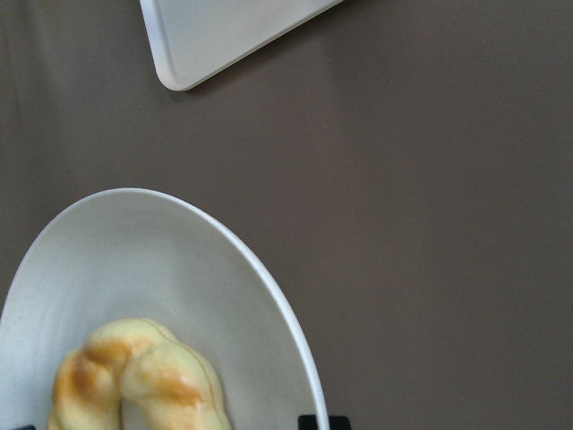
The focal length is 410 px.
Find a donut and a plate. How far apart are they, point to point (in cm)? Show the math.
Donut: at (132, 360), depth ~ 20.9 cm
Plate: at (128, 251), depth ~ 21.0 cm
Difference across the image ~ 5.5 cm
Depth difference = 21.0 - 20.9 = 0.1 cm
Straight-line distance = sqrt(difference across the image**2 + depth difference**2) = sqrt(5.5**2 + 0.1**2) = 5.5 cm
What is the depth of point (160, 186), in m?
0.452
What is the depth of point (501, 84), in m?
0.288
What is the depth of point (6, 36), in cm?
60.1
